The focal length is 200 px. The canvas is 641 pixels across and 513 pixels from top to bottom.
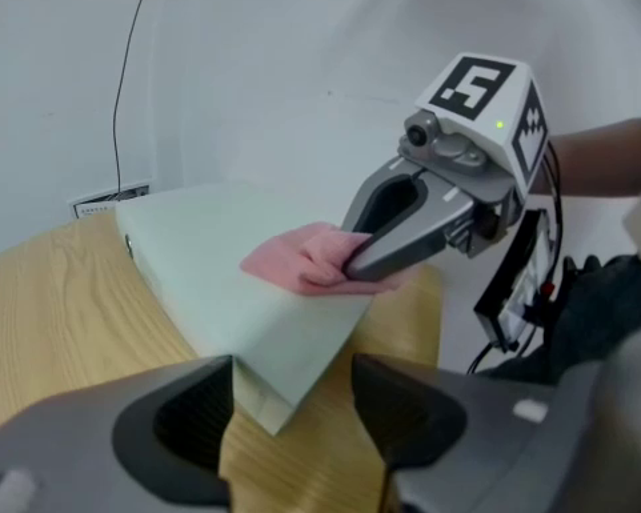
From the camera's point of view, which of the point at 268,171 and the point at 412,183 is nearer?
the point at 412,183

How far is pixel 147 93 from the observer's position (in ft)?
1.317

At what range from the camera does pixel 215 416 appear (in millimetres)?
59

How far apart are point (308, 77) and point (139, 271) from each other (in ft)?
1.463

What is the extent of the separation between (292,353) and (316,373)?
0.057ft

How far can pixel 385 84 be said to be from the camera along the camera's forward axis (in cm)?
27.7

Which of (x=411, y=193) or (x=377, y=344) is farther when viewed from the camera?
(x=377, y=344)

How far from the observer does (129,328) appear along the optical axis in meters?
0.130

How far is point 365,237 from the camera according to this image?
152mm

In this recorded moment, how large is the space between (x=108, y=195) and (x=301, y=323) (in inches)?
32.06

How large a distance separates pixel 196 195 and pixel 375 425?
0.324 metres

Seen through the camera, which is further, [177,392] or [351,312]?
[351,312]

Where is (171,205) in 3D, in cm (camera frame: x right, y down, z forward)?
(-19.1, -6.7, 21.2)

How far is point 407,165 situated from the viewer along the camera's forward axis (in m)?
0.157

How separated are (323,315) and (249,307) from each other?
5.1 centimetres

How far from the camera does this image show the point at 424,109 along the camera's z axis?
0.417 feet

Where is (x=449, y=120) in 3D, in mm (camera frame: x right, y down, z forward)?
(89, -89, 111)

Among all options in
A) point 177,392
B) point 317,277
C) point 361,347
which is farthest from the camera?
point 361,347

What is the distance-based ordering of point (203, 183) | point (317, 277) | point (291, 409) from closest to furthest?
point (291, 409)
point (317, 277)
point (203, 183)

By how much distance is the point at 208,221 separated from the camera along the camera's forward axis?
0.203m

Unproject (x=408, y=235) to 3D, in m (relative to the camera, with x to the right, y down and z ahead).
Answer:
(0.059, -0.014, 0.132)

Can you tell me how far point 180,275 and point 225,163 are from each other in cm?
50.6

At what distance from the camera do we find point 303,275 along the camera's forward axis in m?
0.142
